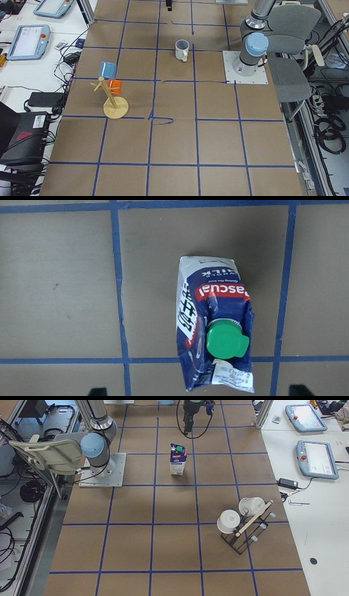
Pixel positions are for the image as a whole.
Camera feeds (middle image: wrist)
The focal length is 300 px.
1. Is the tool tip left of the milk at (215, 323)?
yes
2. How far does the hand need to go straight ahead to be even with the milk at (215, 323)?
Approx. 0.089 metres.
